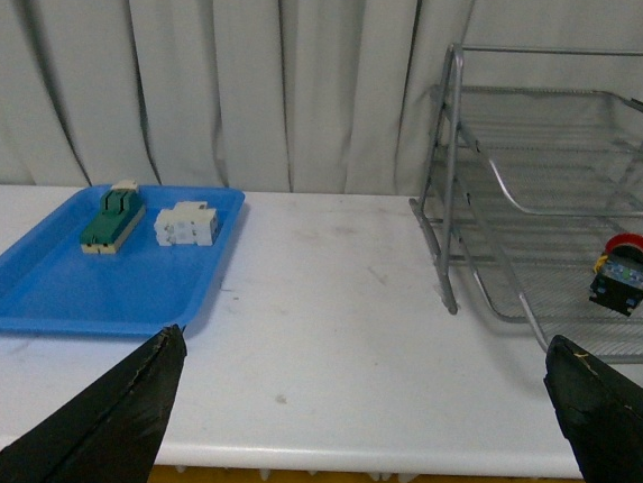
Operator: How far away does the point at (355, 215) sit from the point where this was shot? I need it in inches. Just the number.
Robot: 27
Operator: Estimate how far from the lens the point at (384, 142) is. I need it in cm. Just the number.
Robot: 69
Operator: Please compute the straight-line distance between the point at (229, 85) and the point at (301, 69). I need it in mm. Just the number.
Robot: 107
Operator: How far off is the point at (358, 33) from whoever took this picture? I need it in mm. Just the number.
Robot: 604
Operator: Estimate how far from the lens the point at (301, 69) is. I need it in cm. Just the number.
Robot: 62
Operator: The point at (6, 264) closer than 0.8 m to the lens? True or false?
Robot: True.
